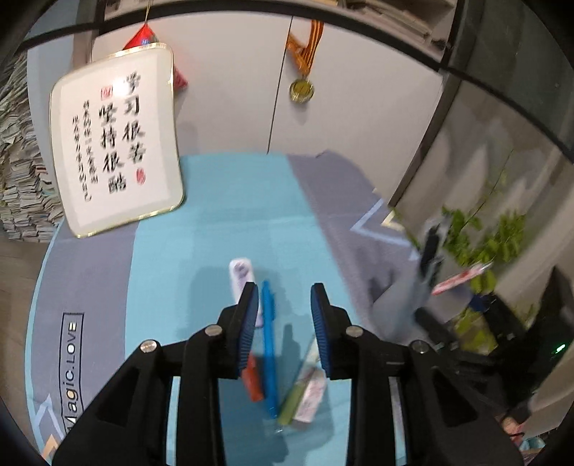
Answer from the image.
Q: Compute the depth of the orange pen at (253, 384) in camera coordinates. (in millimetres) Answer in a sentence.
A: Measured from the camera, the orange pen at (253, 384) is 155 mm away.
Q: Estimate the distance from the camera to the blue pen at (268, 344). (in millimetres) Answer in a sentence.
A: The distance from the camera to the blue pen at (268, 344) is 184 mm.
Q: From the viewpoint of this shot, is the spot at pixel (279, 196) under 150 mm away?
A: nope
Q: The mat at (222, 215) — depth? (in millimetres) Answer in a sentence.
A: From the viewpoint of this photo, the mat at (222, 215) is 288 mm away.
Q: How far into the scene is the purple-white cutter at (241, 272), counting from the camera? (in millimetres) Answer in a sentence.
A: The distance between the lens and the purple-white cutter at (241, 272) is 220 mm.
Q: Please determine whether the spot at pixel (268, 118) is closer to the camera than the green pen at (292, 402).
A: nope
